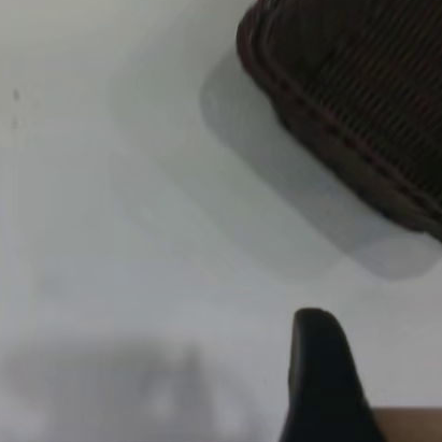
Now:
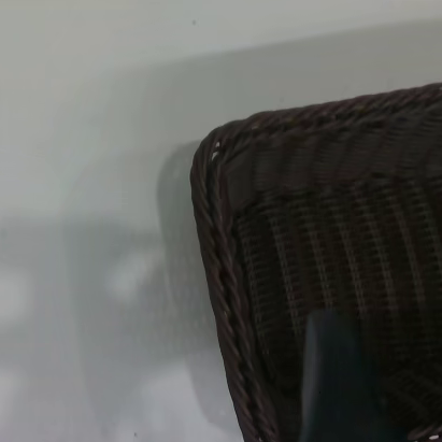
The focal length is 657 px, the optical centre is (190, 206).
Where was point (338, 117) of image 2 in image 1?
out of view
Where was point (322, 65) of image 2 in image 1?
out of view
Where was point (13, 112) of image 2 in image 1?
out of view
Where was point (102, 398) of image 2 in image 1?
[234, 87]
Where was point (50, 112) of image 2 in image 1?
out of view
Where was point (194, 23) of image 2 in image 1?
out of view
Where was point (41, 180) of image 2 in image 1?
out of view
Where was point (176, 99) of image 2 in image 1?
out of view
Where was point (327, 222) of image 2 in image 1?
out of view
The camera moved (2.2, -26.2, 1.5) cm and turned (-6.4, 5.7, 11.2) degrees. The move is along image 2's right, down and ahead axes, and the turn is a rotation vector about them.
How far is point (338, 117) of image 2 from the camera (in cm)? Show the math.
Match in image 1: out of view, so can't triangulate
Depth: about 36.5 cm
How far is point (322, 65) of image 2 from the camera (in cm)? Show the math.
Match in image 1: out of view, so can't triangulate
Depth: about 48.9 cm
